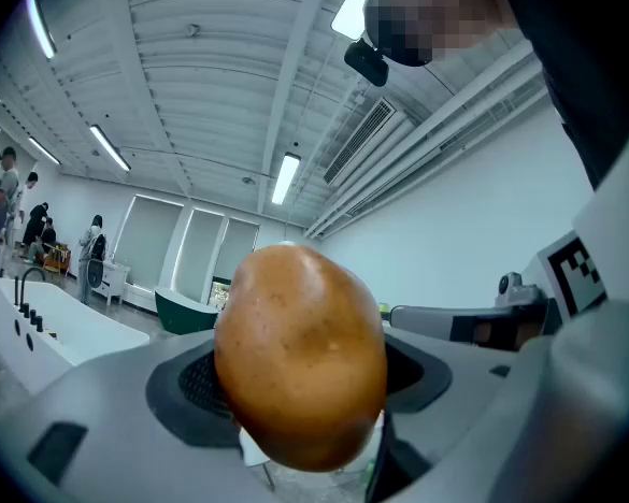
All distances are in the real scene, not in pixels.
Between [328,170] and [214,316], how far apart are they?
117.21 inches

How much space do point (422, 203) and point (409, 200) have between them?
210mm

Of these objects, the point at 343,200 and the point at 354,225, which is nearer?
the point at 343,200

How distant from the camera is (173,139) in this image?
1.59m

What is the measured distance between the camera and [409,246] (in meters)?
1.65

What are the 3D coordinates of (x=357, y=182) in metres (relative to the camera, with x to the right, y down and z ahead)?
(0.529, -0.842, 1.863)

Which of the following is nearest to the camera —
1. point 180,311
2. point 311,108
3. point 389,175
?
point 311,108

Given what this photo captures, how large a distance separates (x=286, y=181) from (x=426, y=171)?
1.71 metres

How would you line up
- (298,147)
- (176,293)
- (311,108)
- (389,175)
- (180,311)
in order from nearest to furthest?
1. (311,108)
2. (389,175)
3. (298,147)
4. (180,311)
5. (176,293)

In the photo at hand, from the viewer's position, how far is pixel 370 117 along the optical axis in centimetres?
118.2

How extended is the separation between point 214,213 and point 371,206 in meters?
3.25

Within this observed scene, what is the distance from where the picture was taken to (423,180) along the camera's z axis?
1622mm

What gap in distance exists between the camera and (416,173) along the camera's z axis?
64.48 inches

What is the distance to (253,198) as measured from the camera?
314.7cm

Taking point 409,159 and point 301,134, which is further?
point 301,134

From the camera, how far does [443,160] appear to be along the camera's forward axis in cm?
129.1

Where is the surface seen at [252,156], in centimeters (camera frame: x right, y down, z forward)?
(-87.6, -136.4, 201.9)

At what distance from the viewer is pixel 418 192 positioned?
165.6cm

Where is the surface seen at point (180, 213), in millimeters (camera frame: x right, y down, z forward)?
(-2989, -858, 2911)

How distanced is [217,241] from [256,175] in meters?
1.71

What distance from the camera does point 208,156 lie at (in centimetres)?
200.8

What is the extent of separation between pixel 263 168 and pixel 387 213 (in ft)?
5.87

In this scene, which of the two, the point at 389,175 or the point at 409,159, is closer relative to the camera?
the point at 409,159
